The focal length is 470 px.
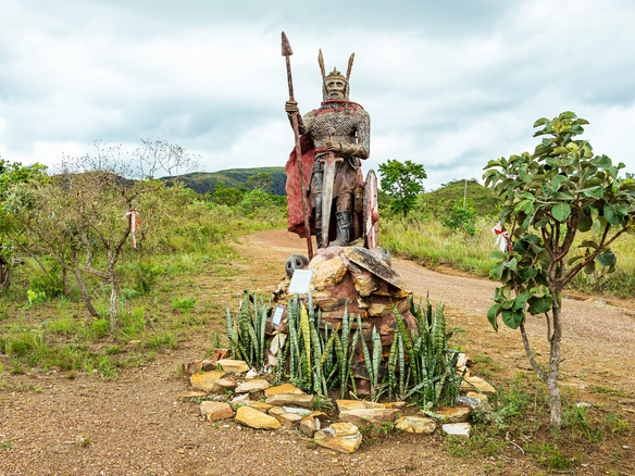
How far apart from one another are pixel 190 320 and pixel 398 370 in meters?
3.15

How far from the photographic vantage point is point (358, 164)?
494 centimetres

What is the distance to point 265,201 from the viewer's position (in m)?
32.8

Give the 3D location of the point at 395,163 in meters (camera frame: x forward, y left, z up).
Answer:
(15.37, -2.54, 2.43)

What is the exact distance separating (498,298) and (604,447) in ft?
3.82

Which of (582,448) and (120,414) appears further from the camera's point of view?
(120,414)

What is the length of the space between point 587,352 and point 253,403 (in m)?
3.76

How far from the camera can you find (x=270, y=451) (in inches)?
114

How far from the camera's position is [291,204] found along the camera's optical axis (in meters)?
5.17

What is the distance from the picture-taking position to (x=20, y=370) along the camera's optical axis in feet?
13.6

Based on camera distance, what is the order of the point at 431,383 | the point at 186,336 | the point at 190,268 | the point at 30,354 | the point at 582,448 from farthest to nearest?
1. the point at 190,268
2. the point at 186,336
3. the point at 30,354
4. the point at 431,383
5. the point at 582,448

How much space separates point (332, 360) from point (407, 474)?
1.13 meters

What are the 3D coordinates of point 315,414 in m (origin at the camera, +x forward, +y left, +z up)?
(3.25, 0.01, -1.21)

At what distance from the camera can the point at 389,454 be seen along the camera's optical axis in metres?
2.83

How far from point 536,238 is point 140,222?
509 centimetres

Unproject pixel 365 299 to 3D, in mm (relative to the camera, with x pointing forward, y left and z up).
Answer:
(3796, -391, -494)

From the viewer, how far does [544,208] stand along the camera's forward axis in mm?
2636

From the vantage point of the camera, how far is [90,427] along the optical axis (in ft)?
10.4

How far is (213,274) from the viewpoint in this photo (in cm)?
909

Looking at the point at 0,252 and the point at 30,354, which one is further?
the point at 0,252

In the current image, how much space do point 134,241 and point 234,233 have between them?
1188 centimetres

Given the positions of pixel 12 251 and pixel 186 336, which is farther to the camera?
pixel 12 251

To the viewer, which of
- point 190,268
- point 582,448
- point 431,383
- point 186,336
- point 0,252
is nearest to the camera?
point 582,448
